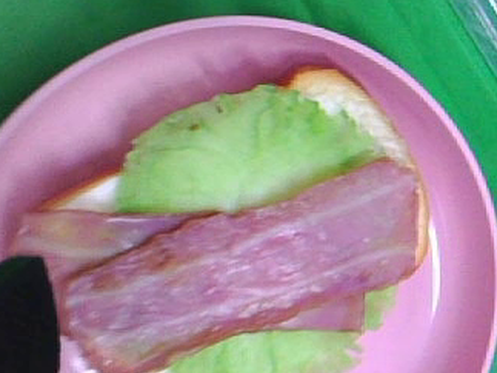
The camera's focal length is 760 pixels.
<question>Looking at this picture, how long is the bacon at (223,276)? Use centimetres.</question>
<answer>13.1 centimetres</answer>
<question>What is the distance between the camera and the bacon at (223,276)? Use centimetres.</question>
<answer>27.8 centimetres</answer>
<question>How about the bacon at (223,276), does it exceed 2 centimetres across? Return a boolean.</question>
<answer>true</answer>
